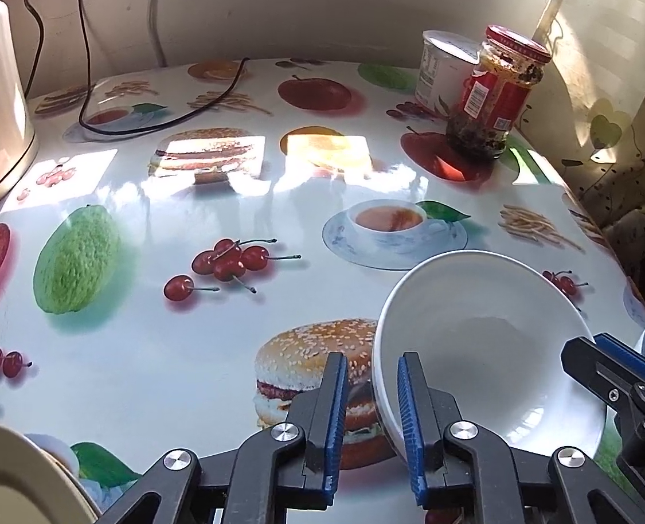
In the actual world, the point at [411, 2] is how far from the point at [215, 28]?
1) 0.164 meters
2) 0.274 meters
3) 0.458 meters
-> 2) 0.274 meters
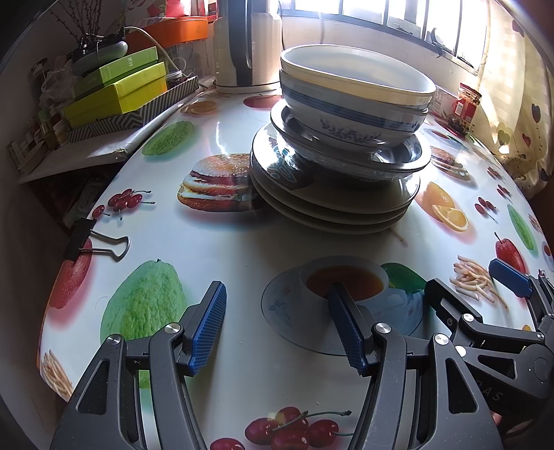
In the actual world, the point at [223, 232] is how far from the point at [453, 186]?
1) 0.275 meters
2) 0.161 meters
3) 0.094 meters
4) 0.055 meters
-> 1) 0.275 meters
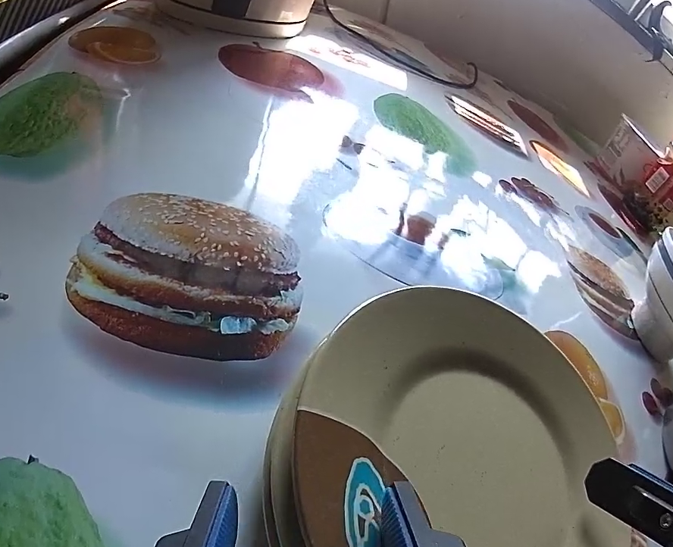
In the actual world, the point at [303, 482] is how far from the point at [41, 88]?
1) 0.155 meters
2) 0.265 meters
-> 2) 0.265 meters
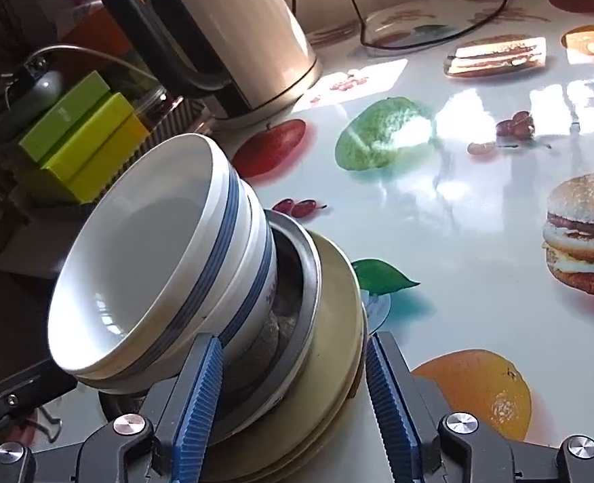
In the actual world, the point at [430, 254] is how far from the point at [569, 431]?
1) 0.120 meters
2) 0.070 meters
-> 1) 0.120 meters
